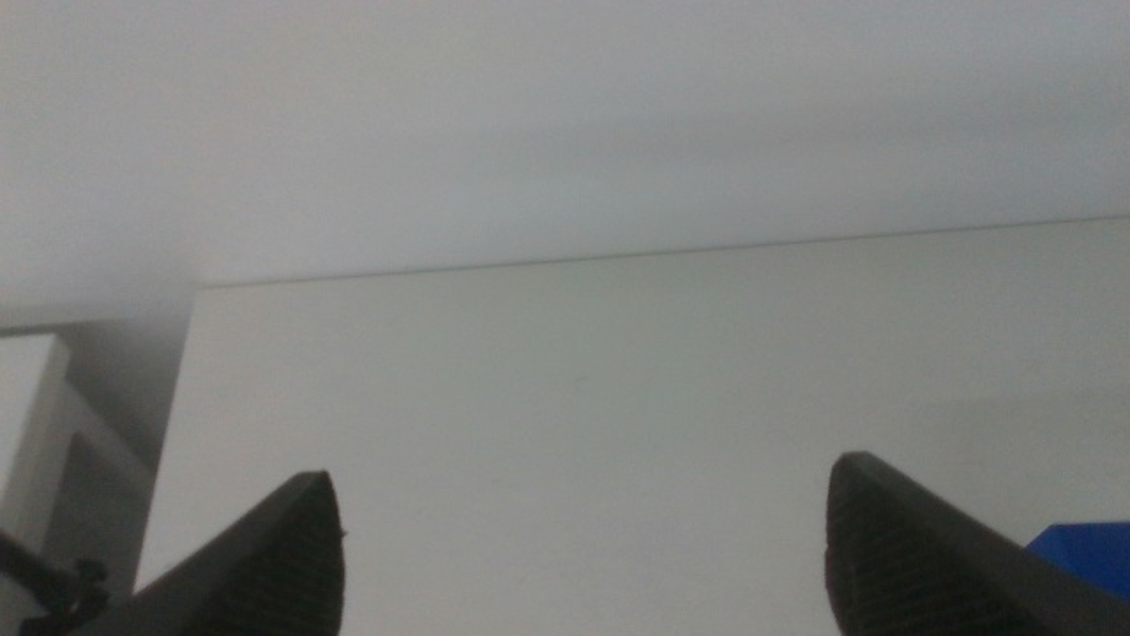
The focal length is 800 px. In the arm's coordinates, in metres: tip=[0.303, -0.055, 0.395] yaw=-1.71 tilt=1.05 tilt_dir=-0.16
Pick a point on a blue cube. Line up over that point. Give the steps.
Blue cube: at (1086, 548)
Where the gripper would land: below the picture
Gap right in the picture ≈ 0.240 m
Gap up in the picture ≈ 0.096 m
Picture right, in the arm's axes = (cos(yaw), sin(yaw)) = (cos(-1.71), sin(-1.71)) = (-0.139, -0.990)
Picture up, in the arm's axes = (-sin(yaw), cos(yaw)) = (0.990, -0.139)
Move = gap right · picture right + gap up · picture up = 0.240 · (-0.139, -0.990) + 0.096 · (0.990, -0.139) = (0.062, -0.251) m
New position = tip + move = (0.303, -0.055) + (0.062, -0.251) = (0.365, -0.306) m
Distance to move = √(0.062² + (-0.251)²) = 0.259 m
Lined up to begin with (within 0.02 m)? 0.259 ≥ 0.02, so no
